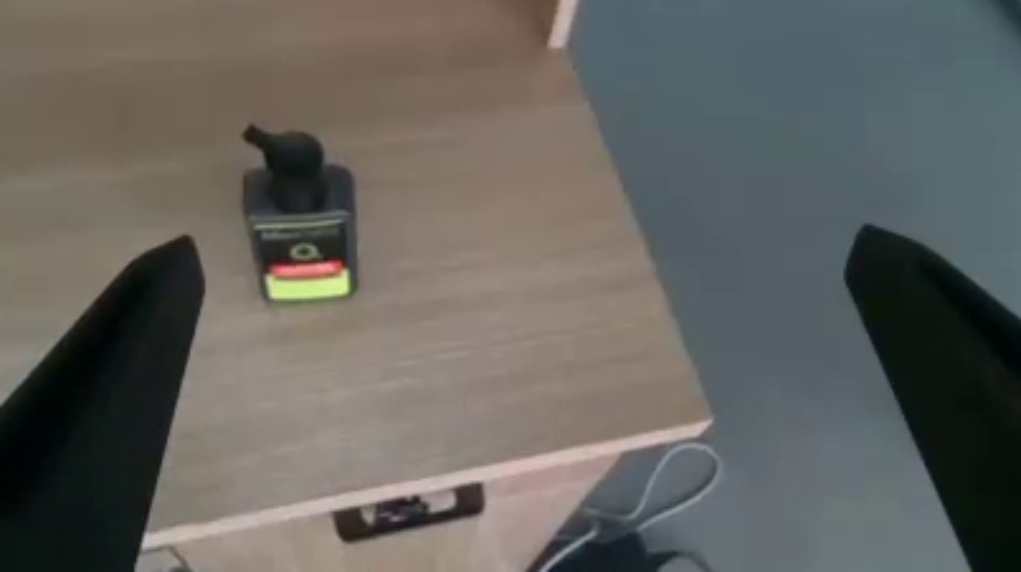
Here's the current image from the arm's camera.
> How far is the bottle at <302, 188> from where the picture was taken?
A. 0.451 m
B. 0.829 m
A
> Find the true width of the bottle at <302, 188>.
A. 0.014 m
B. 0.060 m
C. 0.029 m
B
